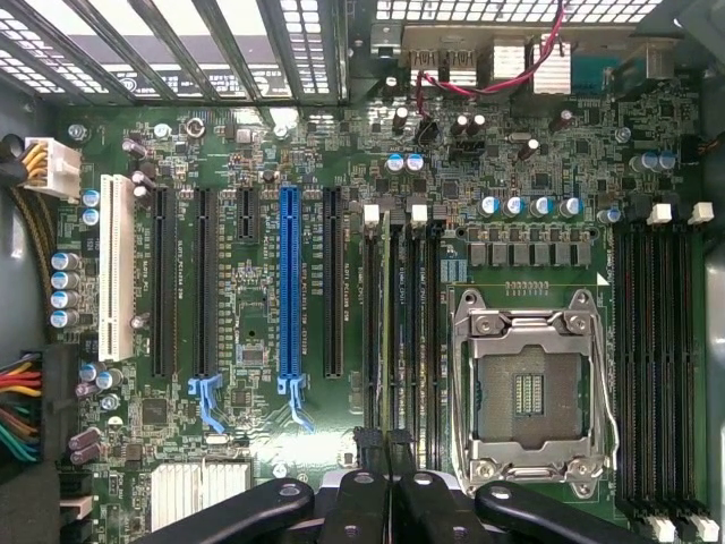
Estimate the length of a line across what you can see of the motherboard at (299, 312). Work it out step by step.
True span ≈ 31.7 cm
Edges: (55, 322), (701, 296)
Span in pixels = √((701 - 55)² + (322 - 296)²) = 647 px
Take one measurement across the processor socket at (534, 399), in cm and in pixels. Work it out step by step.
True span ≈ 8.3 cm
Edges: (533, 310), (535, 481)
Span in pixels = √((535 - 533)² + (481 - 310)²) = 171 px
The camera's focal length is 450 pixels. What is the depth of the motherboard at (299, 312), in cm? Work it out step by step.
Depth = focal length × true span / span in pixels = 450 × 31.7 / 647 = 22.0 cm
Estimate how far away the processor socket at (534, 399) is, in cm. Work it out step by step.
Depth = focal length × true span / span in pixels = 450 × 8.3 / 171 = 21.8 cm
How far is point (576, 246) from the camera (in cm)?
21.8
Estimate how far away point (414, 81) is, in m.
0.209
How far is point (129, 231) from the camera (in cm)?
21.4
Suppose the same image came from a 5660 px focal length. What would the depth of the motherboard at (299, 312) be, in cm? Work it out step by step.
Depth = focal length × true span / span in pixels = 5660 × 31.7 / 647 = 277.3 cm
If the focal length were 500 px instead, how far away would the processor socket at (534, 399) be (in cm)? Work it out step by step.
Depth = focal length × true span / span in pixels = 500 × 8.3 / 171 = 24.3 cm
